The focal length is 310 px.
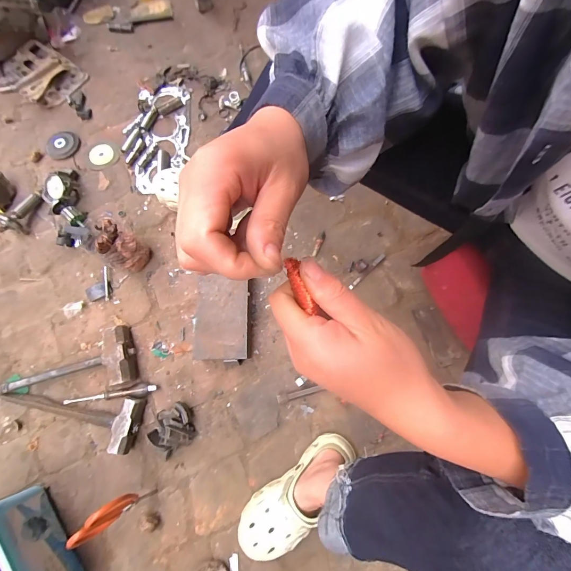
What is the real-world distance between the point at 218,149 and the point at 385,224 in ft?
2.291

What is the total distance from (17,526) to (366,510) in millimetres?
623

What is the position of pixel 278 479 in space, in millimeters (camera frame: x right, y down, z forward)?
(-15, 401, 658)

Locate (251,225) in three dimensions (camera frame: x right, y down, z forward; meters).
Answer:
(-0.018, -0.032, 0.163)

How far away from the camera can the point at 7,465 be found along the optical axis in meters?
0.675

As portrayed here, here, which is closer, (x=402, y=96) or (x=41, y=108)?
(x=402, y=96)

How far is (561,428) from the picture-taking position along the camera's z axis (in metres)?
0.202

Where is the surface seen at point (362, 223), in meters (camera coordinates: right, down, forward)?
(0.200, -0.161, 0.792)

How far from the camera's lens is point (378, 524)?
350 mm

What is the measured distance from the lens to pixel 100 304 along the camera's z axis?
753 millimetres

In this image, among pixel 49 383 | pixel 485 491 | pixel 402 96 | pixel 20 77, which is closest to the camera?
pixel 485 491

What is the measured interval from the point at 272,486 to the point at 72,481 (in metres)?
0.424

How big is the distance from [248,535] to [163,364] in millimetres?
376

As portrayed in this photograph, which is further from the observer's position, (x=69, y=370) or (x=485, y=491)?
(x=69, y=370)

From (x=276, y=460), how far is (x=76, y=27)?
1261 mm

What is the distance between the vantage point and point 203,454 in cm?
68.2

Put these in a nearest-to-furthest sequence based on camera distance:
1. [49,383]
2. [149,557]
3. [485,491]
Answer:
[485,491] → [149,557] → [49,383]

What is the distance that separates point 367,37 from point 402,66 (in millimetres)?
66

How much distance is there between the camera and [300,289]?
0.651 ft

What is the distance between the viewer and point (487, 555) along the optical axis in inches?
9.03

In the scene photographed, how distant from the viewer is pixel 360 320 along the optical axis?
0.189m

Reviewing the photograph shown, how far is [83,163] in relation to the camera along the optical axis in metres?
0.817

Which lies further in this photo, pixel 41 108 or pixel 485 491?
pixel 41 108
